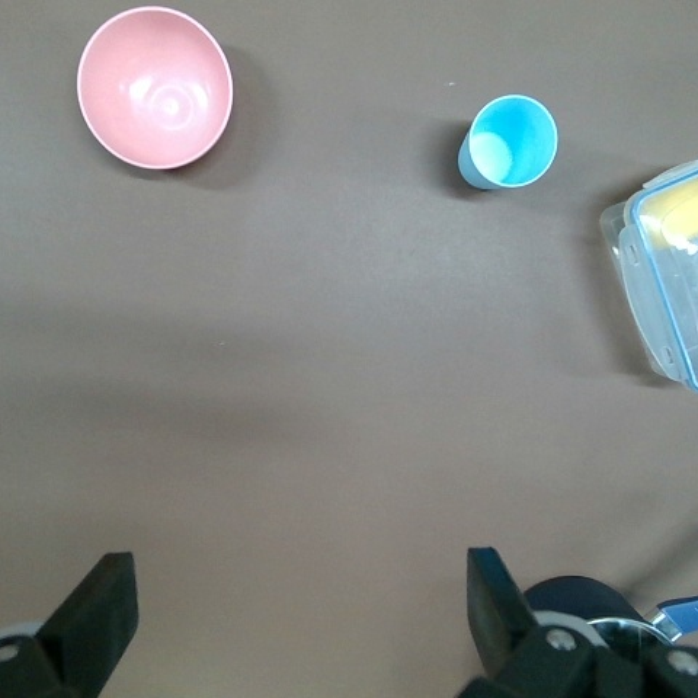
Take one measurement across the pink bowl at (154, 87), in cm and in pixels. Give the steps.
Physical span ≈ 13.4 cm
Edge pixels: (77, 87), (231, 87)
Span in pixels = 231 − 77 = 154 px
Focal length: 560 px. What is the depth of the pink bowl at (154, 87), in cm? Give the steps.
Depth = focal length × physical span ÷ span in pixels = 560 × 13.4 ÷ 154 = 48.7 cm
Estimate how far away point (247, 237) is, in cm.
55.6
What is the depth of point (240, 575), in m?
0.604
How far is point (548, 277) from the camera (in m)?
0.571
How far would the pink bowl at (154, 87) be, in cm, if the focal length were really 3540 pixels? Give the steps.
Depth = focal length × physical span ÷ span in pixels = 3540 × 13.4 ÷ 154 = 308.0 cm
